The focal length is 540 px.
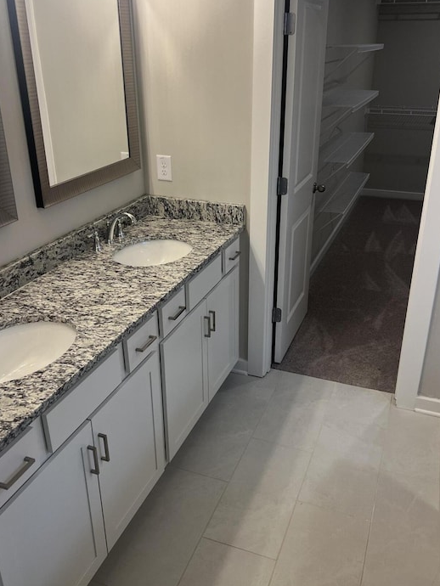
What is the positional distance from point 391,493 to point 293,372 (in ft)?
3.00

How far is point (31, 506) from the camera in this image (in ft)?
4.64

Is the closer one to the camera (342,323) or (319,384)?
(319,384)

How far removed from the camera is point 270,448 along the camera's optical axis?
2481 mm

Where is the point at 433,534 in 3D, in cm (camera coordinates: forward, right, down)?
(206, 81, 92)

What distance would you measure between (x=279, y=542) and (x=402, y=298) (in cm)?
226

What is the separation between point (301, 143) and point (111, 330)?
1.57 m

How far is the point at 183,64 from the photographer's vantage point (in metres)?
2.41

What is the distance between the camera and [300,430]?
2.59 m

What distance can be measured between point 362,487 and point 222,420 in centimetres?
73

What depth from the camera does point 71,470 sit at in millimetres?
1556

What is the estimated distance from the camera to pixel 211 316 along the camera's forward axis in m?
2.43

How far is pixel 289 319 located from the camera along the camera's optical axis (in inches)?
123

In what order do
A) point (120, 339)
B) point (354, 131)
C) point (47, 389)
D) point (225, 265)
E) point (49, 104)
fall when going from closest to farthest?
point (47, 389), point (120, 339), point (49, 104), point (225, 265), point (354, 131)

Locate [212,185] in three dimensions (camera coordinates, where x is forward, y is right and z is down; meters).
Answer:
(2.61, -0.03, -0.53)

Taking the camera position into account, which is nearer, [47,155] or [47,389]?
[47,389]

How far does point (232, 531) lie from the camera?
209 cm

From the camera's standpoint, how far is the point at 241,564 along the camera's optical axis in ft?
6.42

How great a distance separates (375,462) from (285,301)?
0.97 meters

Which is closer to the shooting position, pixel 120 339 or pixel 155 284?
pixel 120 339

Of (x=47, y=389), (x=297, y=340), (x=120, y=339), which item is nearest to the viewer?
(x=47, y=389)

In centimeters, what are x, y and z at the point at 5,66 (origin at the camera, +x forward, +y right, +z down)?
(177, -71, -75)

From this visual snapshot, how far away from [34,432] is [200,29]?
1819mm
